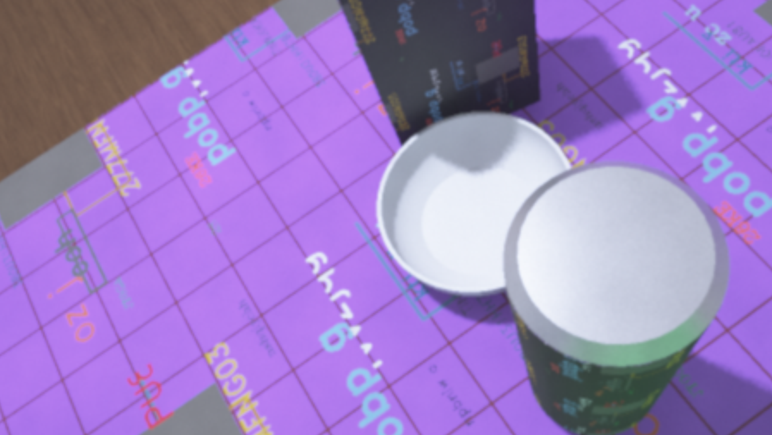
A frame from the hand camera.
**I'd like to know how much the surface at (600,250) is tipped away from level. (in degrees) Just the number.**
0

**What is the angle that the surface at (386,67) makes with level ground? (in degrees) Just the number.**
90

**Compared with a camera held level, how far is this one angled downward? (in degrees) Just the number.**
61

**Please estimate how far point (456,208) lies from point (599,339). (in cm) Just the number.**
17.0

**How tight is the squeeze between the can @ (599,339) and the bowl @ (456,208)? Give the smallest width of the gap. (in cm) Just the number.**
1.6

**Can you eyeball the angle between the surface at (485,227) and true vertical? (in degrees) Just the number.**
90

